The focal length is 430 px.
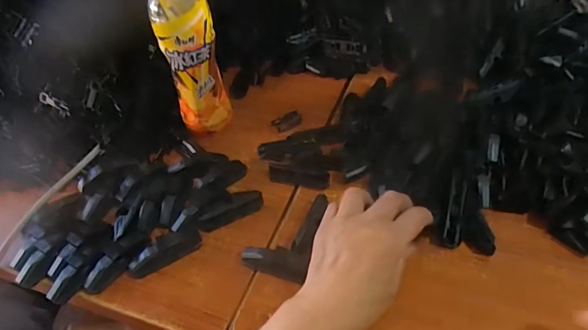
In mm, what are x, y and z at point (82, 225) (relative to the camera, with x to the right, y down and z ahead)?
(-235, 67, 475)

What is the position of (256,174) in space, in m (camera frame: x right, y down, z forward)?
(-0.046, 0.011, 0.524)

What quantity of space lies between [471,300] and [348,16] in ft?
1.547

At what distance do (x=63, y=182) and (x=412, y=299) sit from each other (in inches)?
16.24

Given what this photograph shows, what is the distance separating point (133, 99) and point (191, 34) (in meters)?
0.153

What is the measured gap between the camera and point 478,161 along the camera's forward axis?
46.5 cm

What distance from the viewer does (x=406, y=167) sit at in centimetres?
47.2

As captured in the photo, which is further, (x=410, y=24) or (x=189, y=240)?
(x=410, y=24)

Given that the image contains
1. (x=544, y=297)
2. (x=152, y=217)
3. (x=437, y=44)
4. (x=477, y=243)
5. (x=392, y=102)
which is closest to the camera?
(x=544, y=297)

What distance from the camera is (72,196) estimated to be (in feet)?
1.657

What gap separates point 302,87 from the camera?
0.653 meters

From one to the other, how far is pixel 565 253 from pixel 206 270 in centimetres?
35.7

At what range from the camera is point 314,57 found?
2.228 ft

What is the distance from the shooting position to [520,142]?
18.55 inches

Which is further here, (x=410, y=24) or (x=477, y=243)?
(x=410, y=24)

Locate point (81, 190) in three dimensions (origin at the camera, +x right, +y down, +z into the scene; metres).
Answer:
(-0.258, 0.031, 0.518)

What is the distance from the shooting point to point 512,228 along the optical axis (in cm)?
44.6

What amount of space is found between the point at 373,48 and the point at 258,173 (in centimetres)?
30.4

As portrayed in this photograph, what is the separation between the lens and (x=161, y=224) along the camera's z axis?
0.467 metres

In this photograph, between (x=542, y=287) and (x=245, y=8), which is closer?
(x=542, y=287)

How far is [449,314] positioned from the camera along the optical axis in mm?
376

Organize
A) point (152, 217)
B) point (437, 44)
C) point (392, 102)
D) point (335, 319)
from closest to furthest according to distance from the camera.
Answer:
point (335, 319)
point (152, 217)
point (392, 102)
point (437, 44)

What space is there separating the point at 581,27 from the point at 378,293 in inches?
20.74
